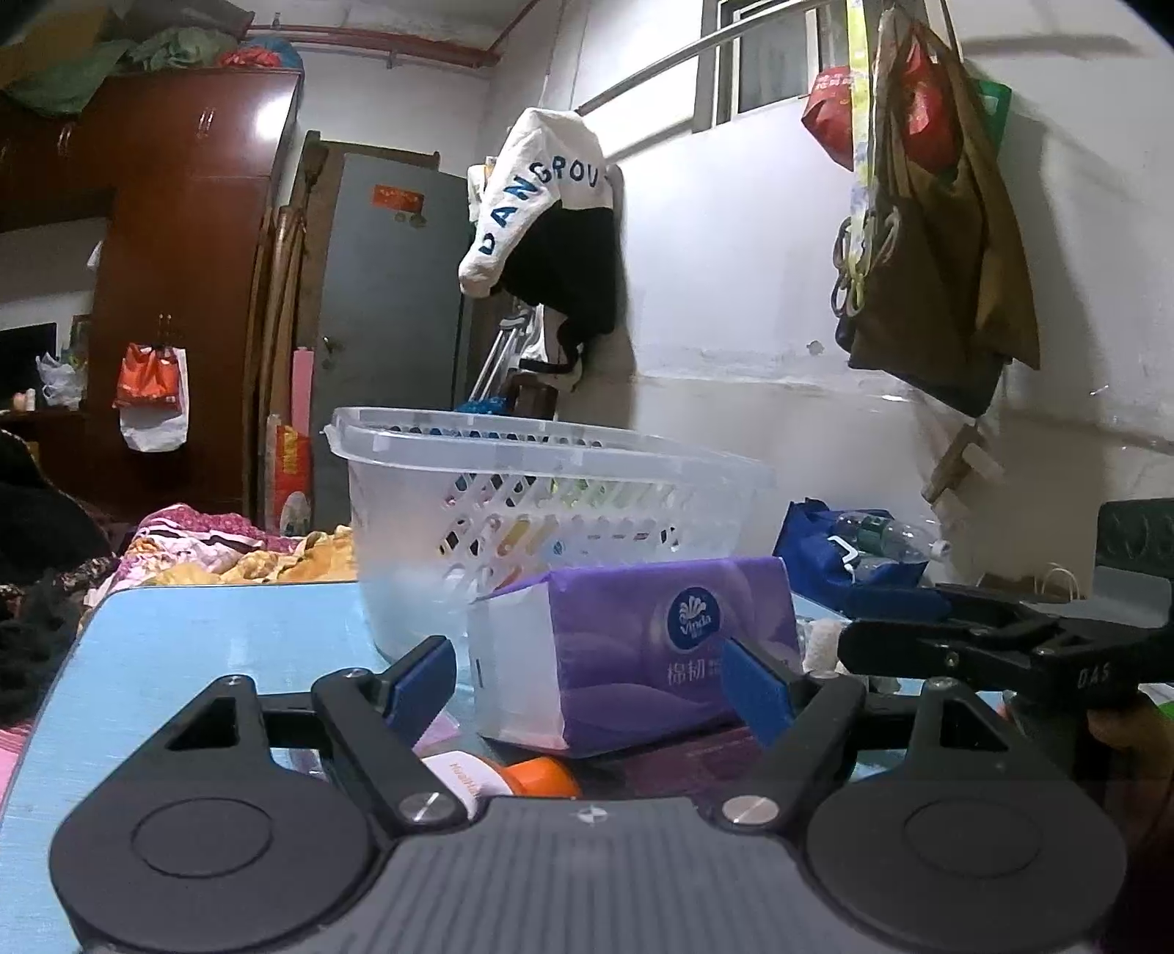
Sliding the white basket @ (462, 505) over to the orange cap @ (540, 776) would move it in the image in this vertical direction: down.
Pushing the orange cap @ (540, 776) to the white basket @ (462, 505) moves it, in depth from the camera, farther
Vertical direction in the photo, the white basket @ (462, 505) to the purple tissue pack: down.
